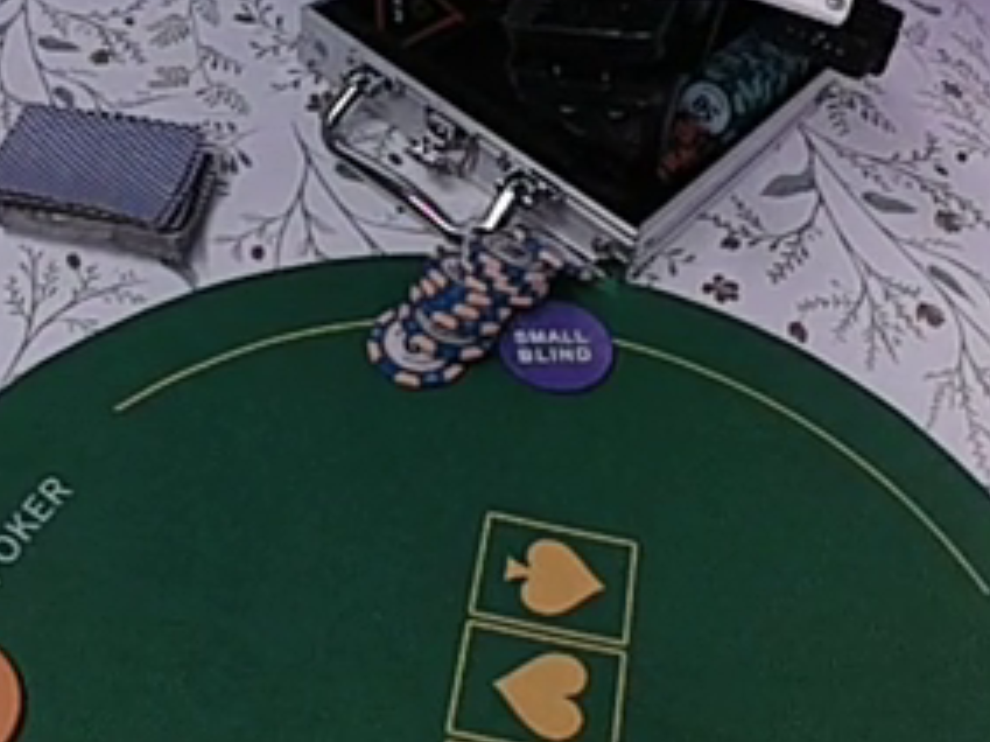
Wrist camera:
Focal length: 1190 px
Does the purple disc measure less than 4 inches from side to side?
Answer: Yep.
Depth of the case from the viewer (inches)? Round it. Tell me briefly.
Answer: About 21 inches from the camera.
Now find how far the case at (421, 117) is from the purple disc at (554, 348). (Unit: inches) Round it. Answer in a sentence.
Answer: They're about 5 inches apart.
